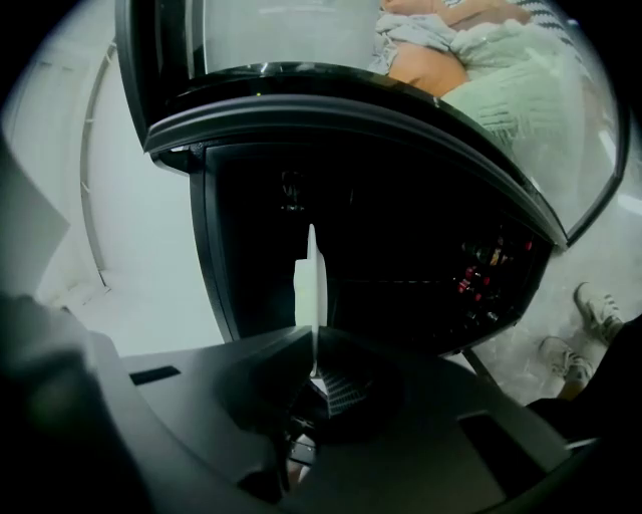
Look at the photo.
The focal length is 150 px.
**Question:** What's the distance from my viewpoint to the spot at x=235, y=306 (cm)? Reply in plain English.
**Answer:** The camera is 18.0 centimetres from the spot at x=235, y=306.

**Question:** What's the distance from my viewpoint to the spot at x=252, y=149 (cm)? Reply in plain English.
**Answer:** The camera is 11.1 centimetres from the spot at x=252, y=149.

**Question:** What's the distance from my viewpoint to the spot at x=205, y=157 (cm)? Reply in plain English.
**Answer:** The camera is 10.7 centimetres from the spot at x=205, y=157.

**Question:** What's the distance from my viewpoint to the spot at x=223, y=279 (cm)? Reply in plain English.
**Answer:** The camera is 15.5 centimetres from the spot at x=223, y=279.

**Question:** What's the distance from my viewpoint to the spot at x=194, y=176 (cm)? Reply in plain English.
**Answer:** The camera is 11.2 centimetres from the spot at x=194, y=176.

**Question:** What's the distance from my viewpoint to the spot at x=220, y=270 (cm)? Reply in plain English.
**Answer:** The camera is 15.1 centimetres from the spot at x=220, y=270.

